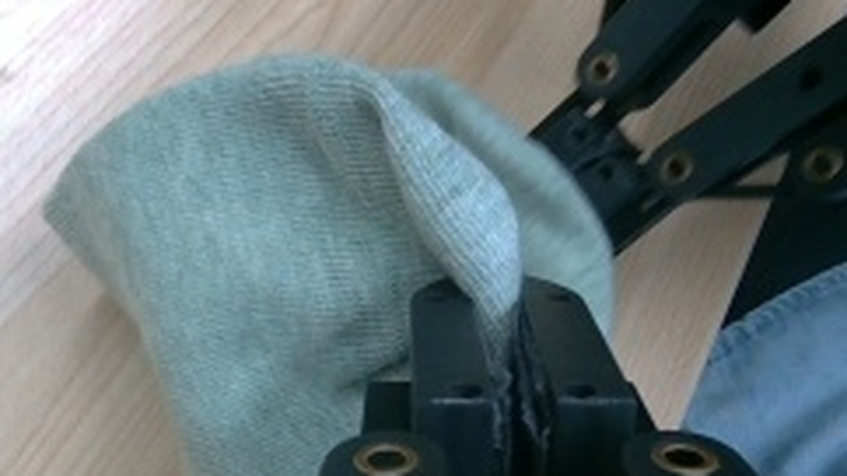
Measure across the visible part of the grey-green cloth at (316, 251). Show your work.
Actual size ≈ 6.6 cm
Edges: (155, 359), (507, 124)
Apparent size = sqrt((507 - 155)^2 + (359 - 124)^2) = 423 px
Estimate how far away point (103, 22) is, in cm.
15.3
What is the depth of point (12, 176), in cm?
14.1
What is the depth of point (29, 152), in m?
0.143
